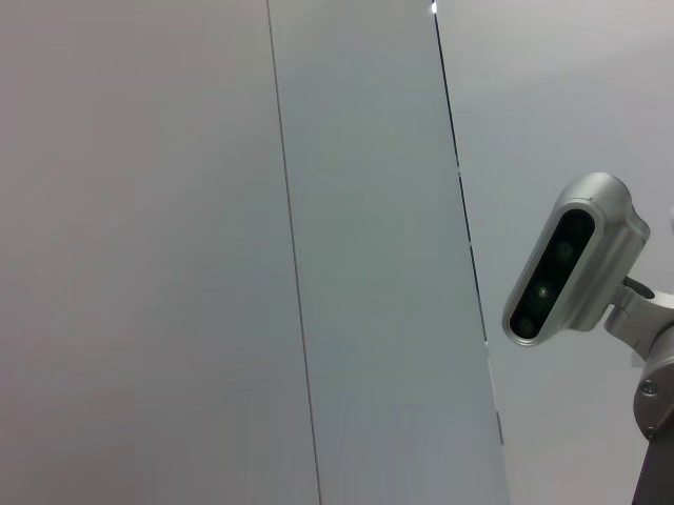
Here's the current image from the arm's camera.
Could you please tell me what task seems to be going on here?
No clear task is under way; the view just shows plain pale panels and a mounted device.
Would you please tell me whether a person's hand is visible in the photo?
No, there is no hand visible in the photo.
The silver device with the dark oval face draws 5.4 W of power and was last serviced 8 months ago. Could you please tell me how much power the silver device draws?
5.4 W
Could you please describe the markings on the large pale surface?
It is plain and smooth, with thin dark lines running down it.
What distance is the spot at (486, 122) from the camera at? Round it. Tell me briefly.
85 cm, roughly.
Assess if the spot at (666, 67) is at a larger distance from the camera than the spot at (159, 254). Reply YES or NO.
YES
